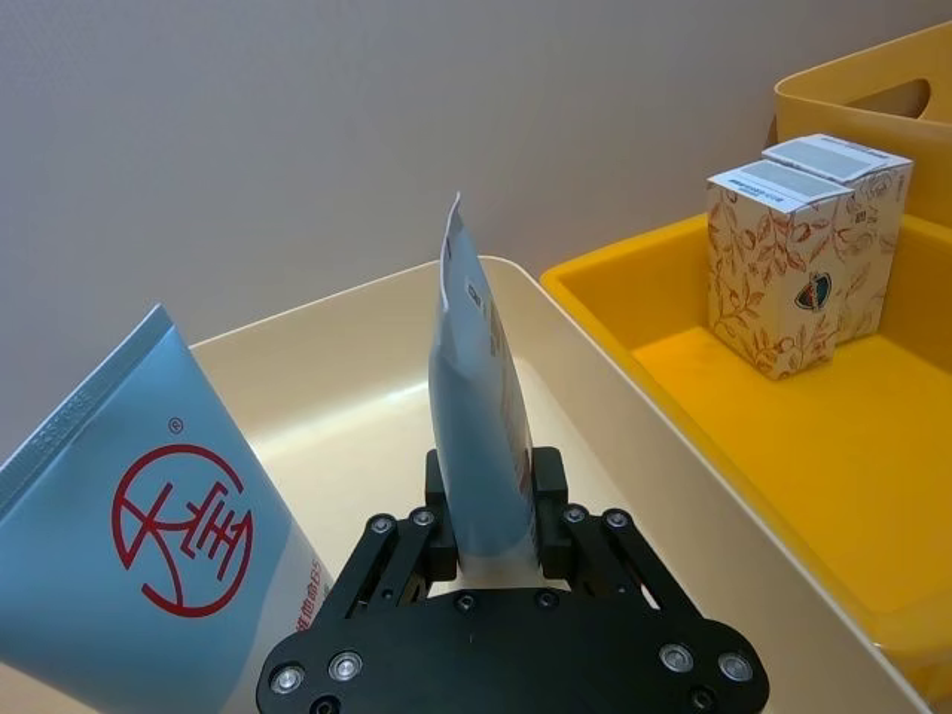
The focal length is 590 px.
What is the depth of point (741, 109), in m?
0.38
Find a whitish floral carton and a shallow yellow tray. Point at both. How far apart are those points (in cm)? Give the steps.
Whitish floral carton: at (771, 211), depth: about 26.8 cm
Shallow yellow tray: at (838, 449), depth: about 27.1 cm
Difference in the image plane: about 11.5 cm
Depth difference = 27.1 - 26.8 = 0.3 cm
Distance = sqrt(difference in the image plane^2 + depth difference^2) = sqrt(11.5^2 + 0.3^2) = 11.5 cm
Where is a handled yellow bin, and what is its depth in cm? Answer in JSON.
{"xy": [884, 97], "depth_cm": 39.8}
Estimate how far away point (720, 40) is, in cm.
34.9
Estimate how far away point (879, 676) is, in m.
0.13
